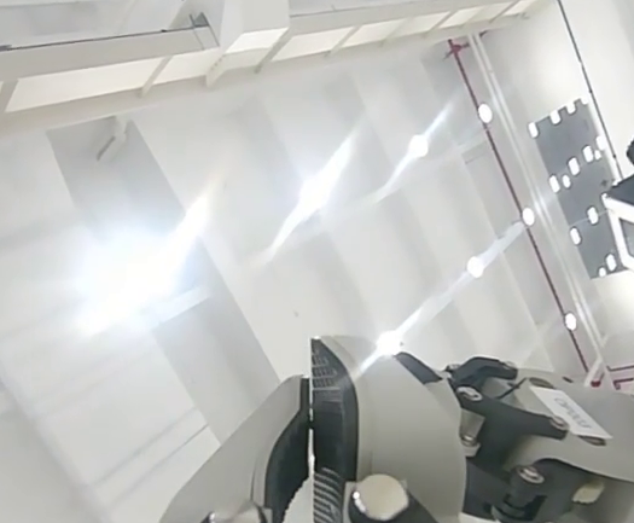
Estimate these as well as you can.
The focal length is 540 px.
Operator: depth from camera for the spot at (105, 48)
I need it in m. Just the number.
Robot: 2.84
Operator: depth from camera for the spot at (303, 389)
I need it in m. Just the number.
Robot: 0.13
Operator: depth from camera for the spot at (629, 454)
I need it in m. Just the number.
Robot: 0.19
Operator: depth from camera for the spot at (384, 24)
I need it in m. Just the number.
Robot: 4.95
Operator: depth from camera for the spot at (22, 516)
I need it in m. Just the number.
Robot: 2.38
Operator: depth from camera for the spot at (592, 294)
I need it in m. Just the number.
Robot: 6.96
